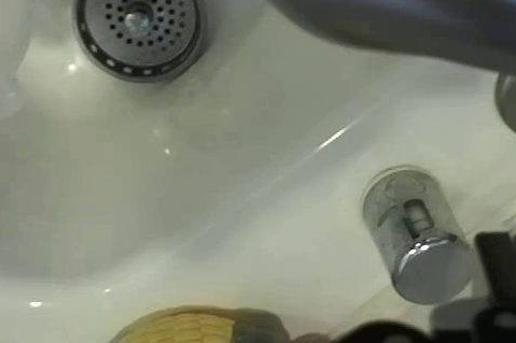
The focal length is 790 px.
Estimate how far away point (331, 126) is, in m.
0.402
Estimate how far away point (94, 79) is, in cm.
53.3
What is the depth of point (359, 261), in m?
0.448
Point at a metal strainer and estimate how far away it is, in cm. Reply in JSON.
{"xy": [139, 17], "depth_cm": 52.0}
